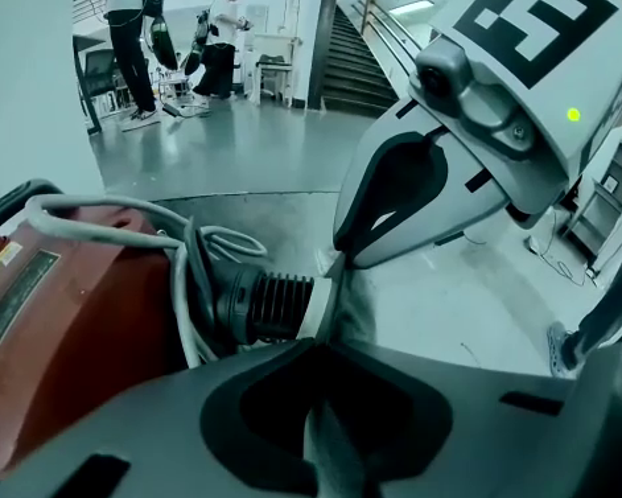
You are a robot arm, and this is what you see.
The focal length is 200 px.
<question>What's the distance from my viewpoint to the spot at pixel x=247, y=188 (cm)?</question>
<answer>42.4 centimeters</answer>
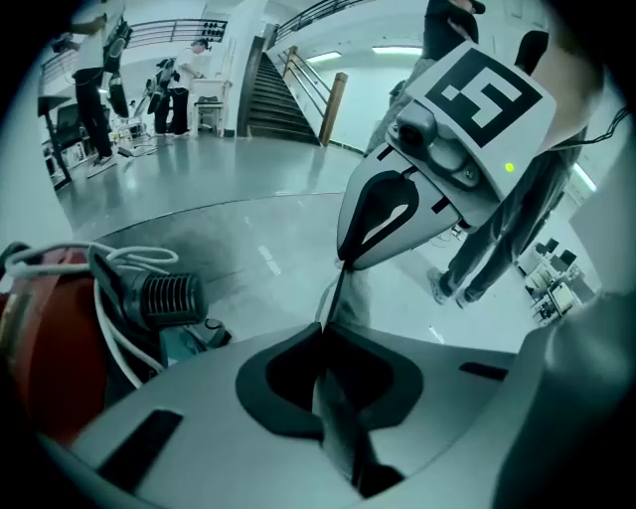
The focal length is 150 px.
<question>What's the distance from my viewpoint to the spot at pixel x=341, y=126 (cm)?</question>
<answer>310.8 centimeters</answer>
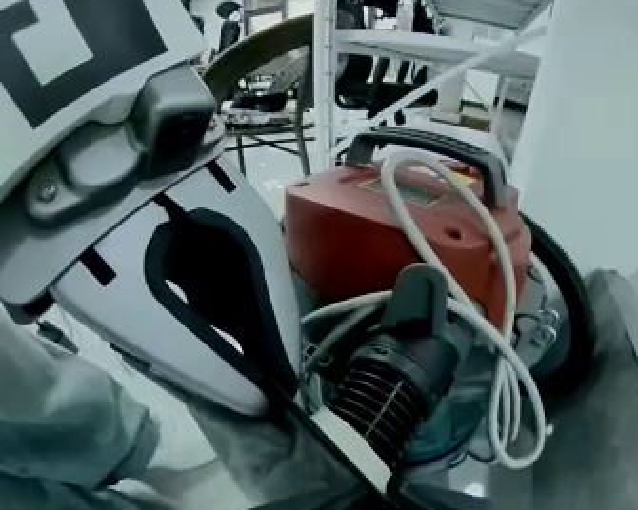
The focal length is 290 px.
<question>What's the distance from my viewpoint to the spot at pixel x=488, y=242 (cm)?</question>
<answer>16.7 centimeters</answer>
